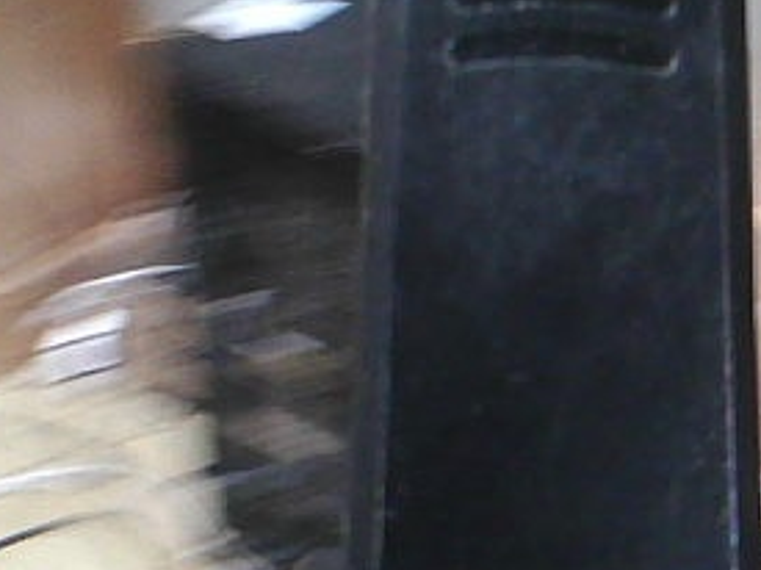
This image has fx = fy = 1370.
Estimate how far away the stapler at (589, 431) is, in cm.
10.7
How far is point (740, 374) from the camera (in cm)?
10.9
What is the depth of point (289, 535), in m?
1.421
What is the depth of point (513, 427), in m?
0.107
